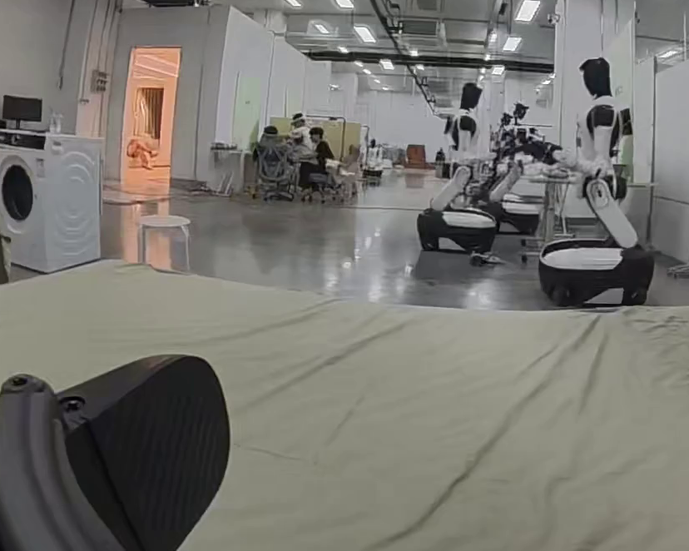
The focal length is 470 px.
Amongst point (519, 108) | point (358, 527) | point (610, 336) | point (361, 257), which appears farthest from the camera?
point (519, 108)

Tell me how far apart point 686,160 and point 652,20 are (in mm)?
7058

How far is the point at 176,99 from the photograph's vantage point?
7.613 metres

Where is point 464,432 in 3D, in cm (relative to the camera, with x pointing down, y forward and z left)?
(25.2, 71.8, -17.1)

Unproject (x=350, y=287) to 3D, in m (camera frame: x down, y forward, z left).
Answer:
(0.085, 3.374, -0.041)

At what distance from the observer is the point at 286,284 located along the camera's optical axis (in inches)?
133.69

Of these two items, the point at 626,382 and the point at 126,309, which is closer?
the point at 626,382

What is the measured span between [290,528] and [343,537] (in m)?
0.059

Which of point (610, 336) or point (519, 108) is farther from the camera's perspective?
point (519, 108)

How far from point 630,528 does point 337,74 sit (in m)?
9.168

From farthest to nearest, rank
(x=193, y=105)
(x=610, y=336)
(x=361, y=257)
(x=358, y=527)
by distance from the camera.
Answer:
(x=193, y=105) → (x=361, y=257) → (x=610, y=336) → (x=358, y=527)

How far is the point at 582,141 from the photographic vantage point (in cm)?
259.7

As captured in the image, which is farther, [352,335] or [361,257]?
[361,257]

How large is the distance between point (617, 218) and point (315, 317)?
220.5 centimetres

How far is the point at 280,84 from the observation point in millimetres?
8606

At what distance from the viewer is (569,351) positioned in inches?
38.83

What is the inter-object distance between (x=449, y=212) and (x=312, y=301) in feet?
10.284

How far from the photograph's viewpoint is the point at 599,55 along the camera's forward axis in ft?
17.362

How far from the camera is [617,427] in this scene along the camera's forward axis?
66.8 centimetres

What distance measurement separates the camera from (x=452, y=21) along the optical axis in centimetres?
826.0

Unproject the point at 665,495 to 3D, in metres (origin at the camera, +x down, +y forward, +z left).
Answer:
(0.318, 0.488, -0.370)

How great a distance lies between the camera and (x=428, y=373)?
0.934 meters

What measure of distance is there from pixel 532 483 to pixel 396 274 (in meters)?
3.144
